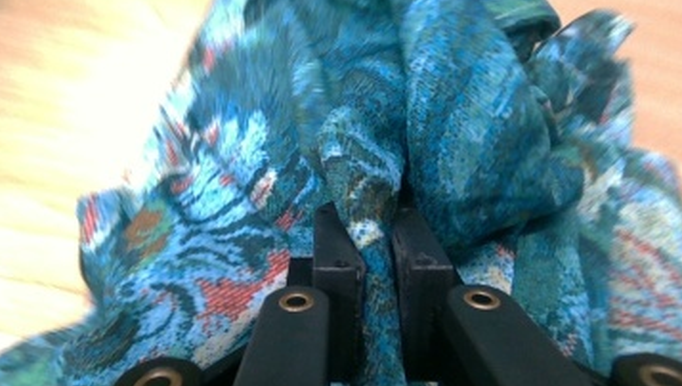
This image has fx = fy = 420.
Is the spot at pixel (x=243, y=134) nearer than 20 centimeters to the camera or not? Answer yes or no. Yes
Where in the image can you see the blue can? The camera can't see the blue can from here.
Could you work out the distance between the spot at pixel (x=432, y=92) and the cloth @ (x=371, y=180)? Best guess: 2.3 centimeters.
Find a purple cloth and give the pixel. This image doesn't seem to have a purple cloth in it.
